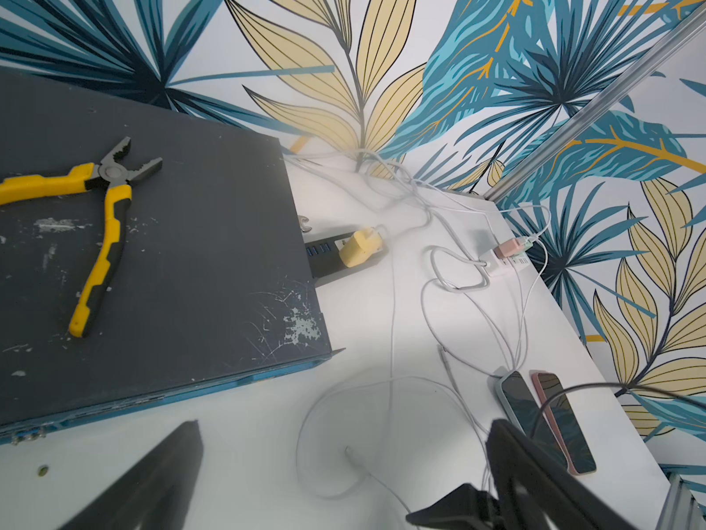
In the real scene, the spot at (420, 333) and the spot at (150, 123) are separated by 43 centimeters, point to point.
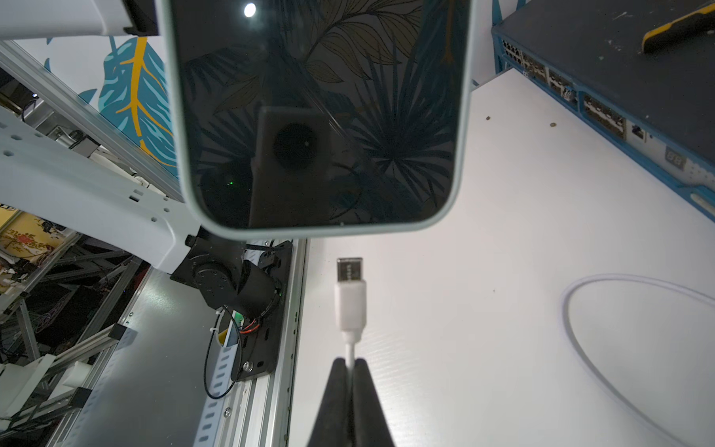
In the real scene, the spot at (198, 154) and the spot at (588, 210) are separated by 31 centimeters, point to point.
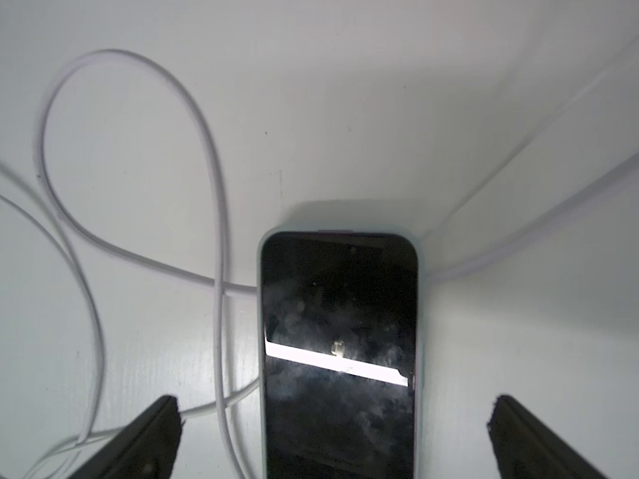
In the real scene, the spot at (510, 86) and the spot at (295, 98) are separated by 10 centimeters, point to point.
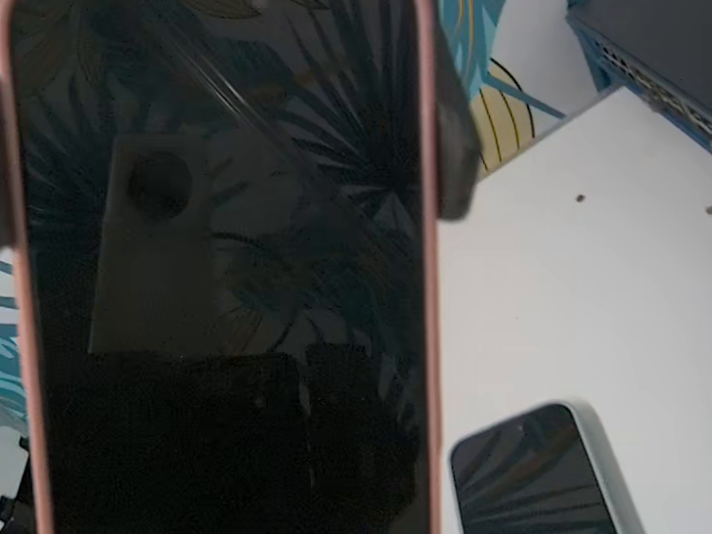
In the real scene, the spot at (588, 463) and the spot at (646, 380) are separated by 6 centimeters, point to point.
